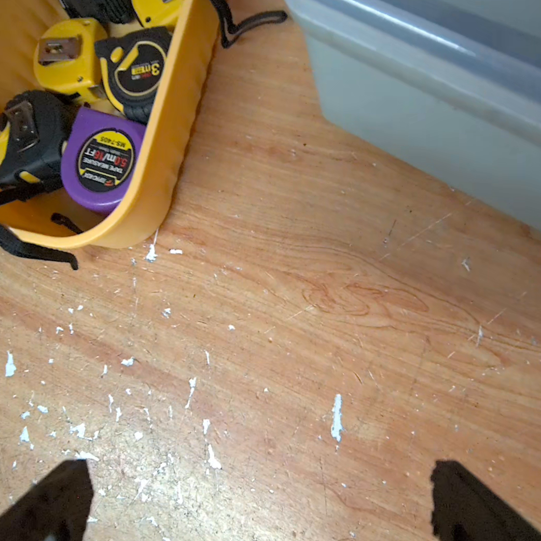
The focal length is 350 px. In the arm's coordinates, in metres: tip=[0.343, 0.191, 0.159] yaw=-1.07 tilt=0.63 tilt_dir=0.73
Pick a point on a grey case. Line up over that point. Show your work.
Grey case: at (533, 141)
Going straight down, the gripper lands at: (303, 397)
Error right in the image ≈ 0.098 m
Error up in the image ≈ 0.108 m
Image right, in the arm's axes = (cos(yaw), sin(yaw)) = (cos(-1.07), sin(-1.07)) = (0.480, -0.877)
Image up, in the arm's axes = (-sin(yaw), cos(yaw)) = (0.877, 0.480)
Move = error right × image right + error up × image up = 0.098 × (0.480, -0.877) + 0.108 × (0.877, 0.480) = (0.142, -0.034) m
New position = tip + move = (0.343, 0.191) + (0.142, -0.034) = (0.485, 0.157) m
Length of the move = √(0.142² + (-0.034)²) = 0.146 m
Already lined up (within 0.02 m)? 0.146 ≥ 0.02, so no
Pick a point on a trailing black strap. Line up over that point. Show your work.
Trailing black strap: at (21, 249)
Going straight down, the gripper lands at: (303, 397)
Error right in the image ≈ -0.172 m
Error up in the image ≈ 0.087 m
Image right, in the arm's axes = (cos(yaw), sin(yaw)) = (cos(-1.07), sin(-1.07)) = (0.480, -0.877)
Image up, in the arm's axes = (-sin(yaw), cos(yaw)) = (0.877, 0.480)
Move = error right × image right + error up × image up = -0.172 × (0.480, -0.877) + 0.087 × (0.877, 0.480) = (-0.006, 0.193) m
New position = tip + move = (0.343, 0.191) + (-0.006, 0.193) = (0.337, 0.384) m
Length of the move = √((-0.006)² + 0.193²) = 0.193 m
Already lined up (within 0.02 m)? 0.193 ≥ 0.02, so no
